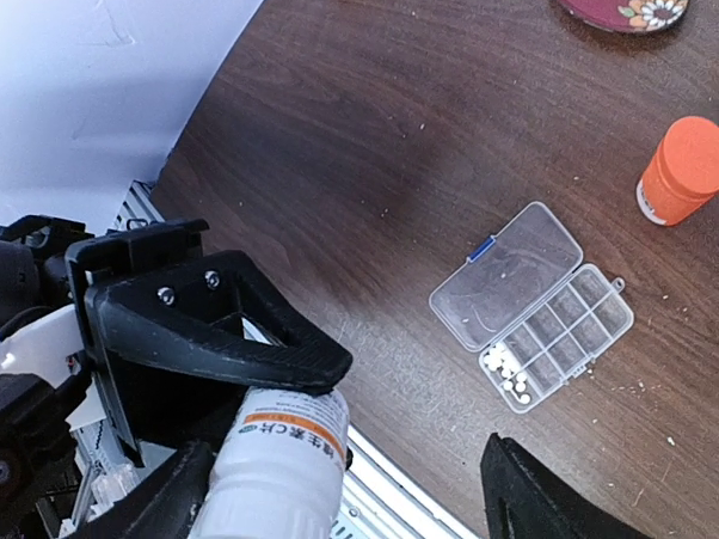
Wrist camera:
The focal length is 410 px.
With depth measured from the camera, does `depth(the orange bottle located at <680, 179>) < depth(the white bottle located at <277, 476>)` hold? no
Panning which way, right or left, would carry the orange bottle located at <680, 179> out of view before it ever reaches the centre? left
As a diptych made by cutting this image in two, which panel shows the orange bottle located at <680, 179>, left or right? right
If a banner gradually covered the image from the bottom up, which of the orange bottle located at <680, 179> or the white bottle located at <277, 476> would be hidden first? the white bottle
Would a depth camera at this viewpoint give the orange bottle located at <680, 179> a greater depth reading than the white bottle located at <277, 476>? yes
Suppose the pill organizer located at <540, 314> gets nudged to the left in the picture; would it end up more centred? yes
